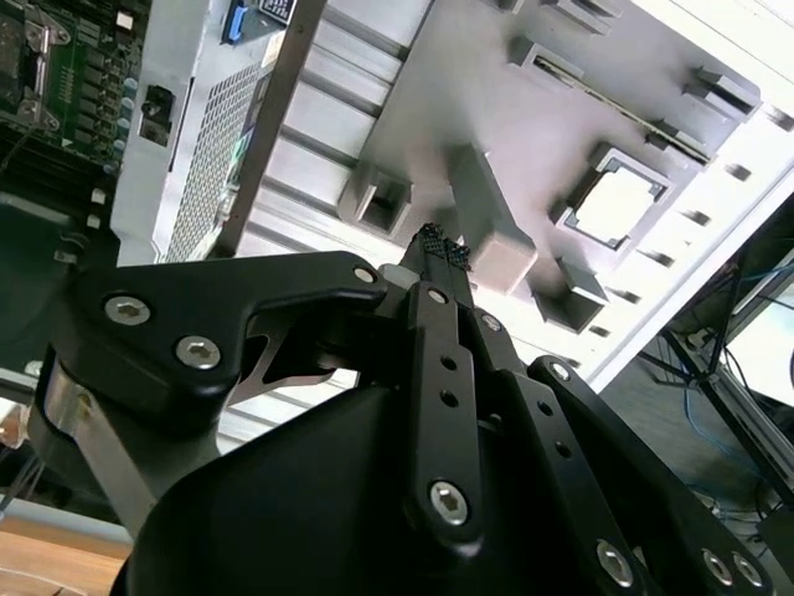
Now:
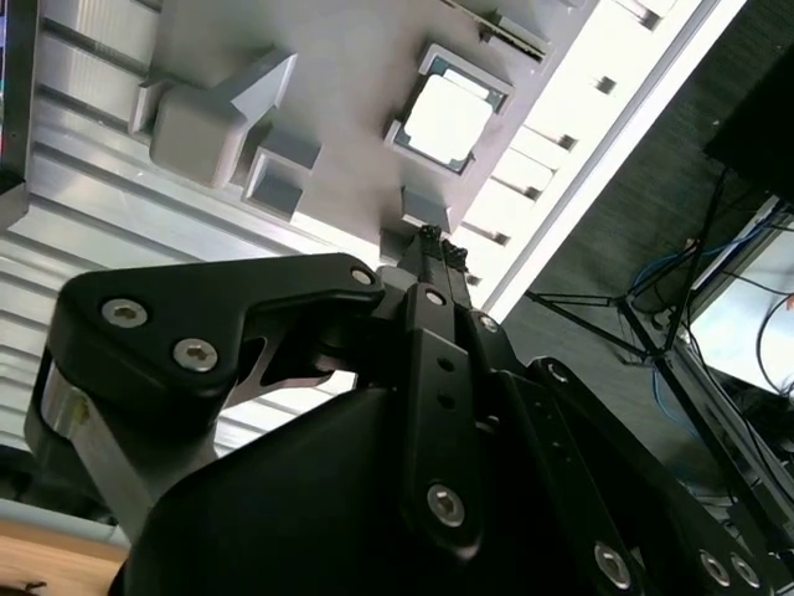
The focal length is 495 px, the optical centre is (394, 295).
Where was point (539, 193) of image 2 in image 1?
[671, 261]
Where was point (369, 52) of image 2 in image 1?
[550, 151]
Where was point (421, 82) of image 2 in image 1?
[595, 177]
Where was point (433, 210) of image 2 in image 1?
[588, 279]
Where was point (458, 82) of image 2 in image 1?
[627, 177]
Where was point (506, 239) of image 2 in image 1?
[637, 298]
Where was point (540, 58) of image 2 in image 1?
[704, 162]
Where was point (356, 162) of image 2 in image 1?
hidden
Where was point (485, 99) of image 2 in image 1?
[648, 191]
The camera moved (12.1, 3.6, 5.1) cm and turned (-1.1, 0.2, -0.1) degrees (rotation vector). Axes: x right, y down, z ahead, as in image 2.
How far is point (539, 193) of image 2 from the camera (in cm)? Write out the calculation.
Match in image 1: (671, 261)
Lens distortion: small
With the camera's turn undone = (671, 261) rotated by (1.1, -0.2, 0.1) degrees = (669, 252)
Shift in x = 669 - 539 = 130 px
Pixels from centre = 669 - 394 = 275 px
Depth = (focal length * move right - pixels from centre * move ahead) / shift = (495 * 12.1 - 275 * 5.1) / 130 = (5989.5 - 1402.5) / 130 = 4587 / 130 = 35.3 cm
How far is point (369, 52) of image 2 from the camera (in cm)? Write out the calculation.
Match in image 1: (550, 151)
Lens distortion: small
With the camera's turn undone = (550, 151) rotated by (1.1, -0.2, 0.1) degrees = (549, 141)
Shift in x = 549 - 369 = 180 px
Pixels from centre = 549 - 394 = 155 px
Depth = (focal length * move right - pixels from centre * move ahead) / shift = (495 * 12.1 - 155 * 5.1) / 180 = (5989.5 - 790.5) / 180 = 5199 / 180 = 28.9 cm
